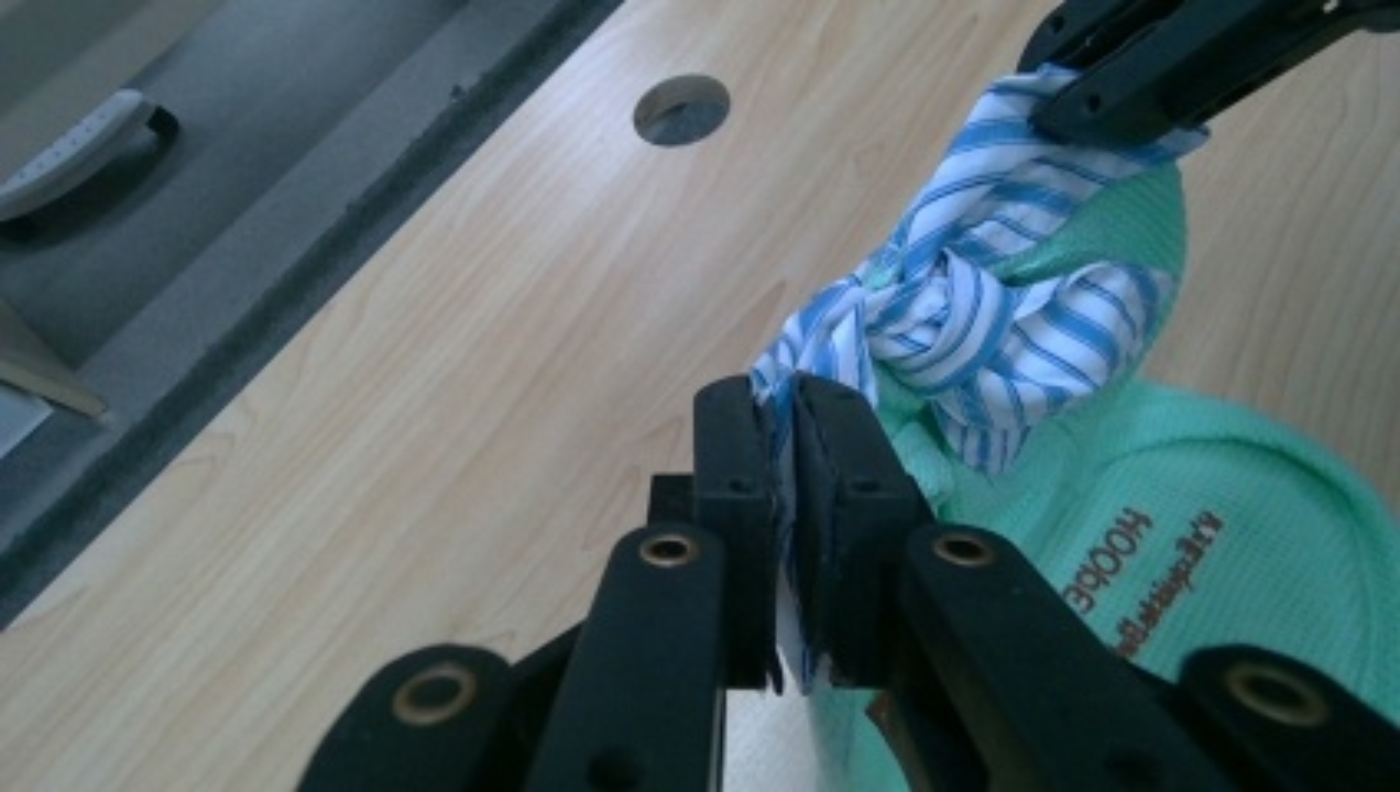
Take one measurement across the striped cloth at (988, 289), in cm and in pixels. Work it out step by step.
True size ≈ 4.3 cm
Opposite edges: (904, 216), (1101, 387)
Size in pixels = √((1101 − 904)² + (387 − 216)²) = 261 px
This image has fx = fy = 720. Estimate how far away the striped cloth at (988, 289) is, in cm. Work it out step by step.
Distance = focal length × true size ÷ size in pixels = 720 × 4.3 ÷ 261 = 11.9 cm
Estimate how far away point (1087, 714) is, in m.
0.050
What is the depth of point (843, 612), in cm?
7.7
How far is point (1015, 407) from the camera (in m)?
0.122
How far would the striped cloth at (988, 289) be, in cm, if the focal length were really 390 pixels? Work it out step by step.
Distance = focal length × true size ÷ size in pixels = 390 × 4.3 ÷ 261 = 6.4 cm
